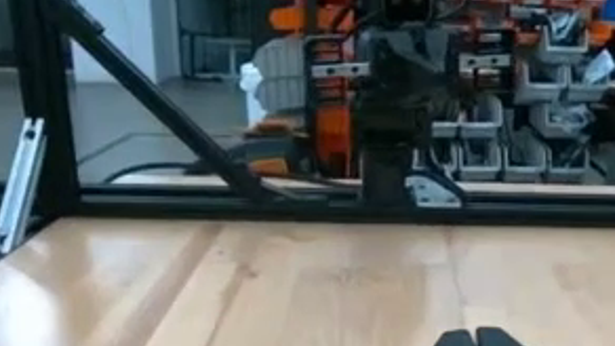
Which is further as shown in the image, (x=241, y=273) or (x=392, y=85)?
(x=241, y=273)

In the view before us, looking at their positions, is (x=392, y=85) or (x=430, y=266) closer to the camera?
(x=392, y=85)

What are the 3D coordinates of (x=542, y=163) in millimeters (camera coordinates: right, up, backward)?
(873, 38, -2474)

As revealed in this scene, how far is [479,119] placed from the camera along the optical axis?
245.1 centimetres

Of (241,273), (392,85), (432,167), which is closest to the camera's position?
(392,85)

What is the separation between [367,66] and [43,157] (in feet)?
1.272

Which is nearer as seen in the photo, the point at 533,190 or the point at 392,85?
the point at 392,85

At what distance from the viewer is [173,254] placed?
2.245 feet

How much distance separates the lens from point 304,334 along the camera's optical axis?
1.679 feet

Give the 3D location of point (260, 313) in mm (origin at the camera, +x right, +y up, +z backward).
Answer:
(-37, -113, -551)

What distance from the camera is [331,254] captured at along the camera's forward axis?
676 mm

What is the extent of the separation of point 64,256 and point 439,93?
1.297 feet

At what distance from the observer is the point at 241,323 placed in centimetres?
53.1

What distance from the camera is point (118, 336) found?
0.517 meters

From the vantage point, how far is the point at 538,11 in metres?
2.328

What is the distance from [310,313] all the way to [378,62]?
0.688ft

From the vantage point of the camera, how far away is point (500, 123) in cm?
242.0

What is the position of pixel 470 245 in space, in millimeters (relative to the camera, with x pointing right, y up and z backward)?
(168, -75, -688)

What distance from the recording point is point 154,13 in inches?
213.13

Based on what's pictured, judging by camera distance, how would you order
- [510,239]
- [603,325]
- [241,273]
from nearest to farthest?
[603,325] < [241,273] < [510,239]

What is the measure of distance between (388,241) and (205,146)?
223 mm

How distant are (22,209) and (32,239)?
0.106 ft

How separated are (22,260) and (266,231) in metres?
0.233
